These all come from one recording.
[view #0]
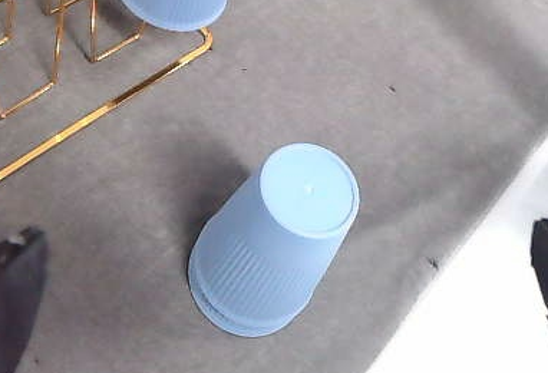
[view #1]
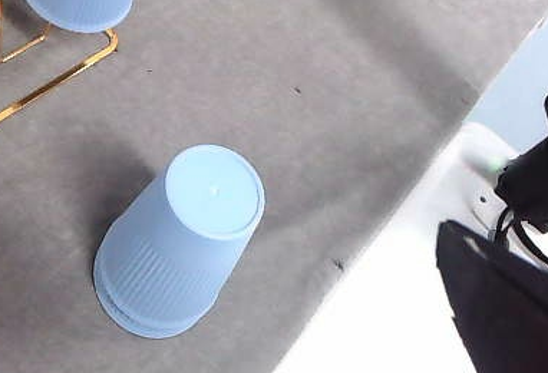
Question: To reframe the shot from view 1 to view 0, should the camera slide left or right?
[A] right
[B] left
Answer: B

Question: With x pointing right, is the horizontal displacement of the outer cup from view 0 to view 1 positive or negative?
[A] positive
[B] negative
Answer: B

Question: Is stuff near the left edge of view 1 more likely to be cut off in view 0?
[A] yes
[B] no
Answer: B

